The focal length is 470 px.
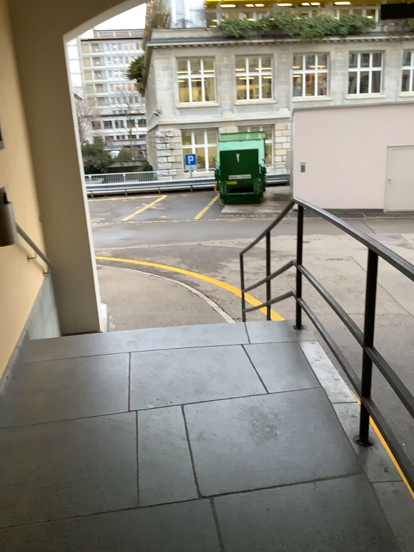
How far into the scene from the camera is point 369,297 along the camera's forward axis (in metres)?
1.95

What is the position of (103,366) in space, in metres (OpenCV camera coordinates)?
(-0.66, 0.58, 3.02)

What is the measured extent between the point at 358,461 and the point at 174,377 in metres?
1.16

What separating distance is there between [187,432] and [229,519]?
0.57 m

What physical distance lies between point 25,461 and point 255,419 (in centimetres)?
110

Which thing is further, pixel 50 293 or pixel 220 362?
pixel 50 293

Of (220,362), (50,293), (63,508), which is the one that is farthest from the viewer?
(50,293)

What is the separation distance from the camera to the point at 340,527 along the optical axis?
5.65 ft

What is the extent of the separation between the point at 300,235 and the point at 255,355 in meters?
0.84

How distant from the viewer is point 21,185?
384 cm

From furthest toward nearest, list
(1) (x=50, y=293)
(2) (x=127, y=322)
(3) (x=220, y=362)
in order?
(1) (x=50, y=293) → (2) (x=127, y=322) → (3) (x=220, y=362)

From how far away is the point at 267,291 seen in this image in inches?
148

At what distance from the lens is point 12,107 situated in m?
3.55

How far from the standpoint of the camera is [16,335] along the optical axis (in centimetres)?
283

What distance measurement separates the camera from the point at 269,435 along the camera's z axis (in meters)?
2.25

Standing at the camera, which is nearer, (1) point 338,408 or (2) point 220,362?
(1) point 338,408

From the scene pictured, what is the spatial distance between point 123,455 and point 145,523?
1.41 feet

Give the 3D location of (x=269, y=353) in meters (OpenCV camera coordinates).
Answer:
(0.41, 0.51, 3.10)

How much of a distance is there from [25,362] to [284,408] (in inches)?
68.0

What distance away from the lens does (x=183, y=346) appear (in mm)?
3227

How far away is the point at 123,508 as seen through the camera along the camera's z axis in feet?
6.06

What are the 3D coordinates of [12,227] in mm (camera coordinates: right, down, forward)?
(-1140, -286, 2755)

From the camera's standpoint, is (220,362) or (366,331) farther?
(220,362)
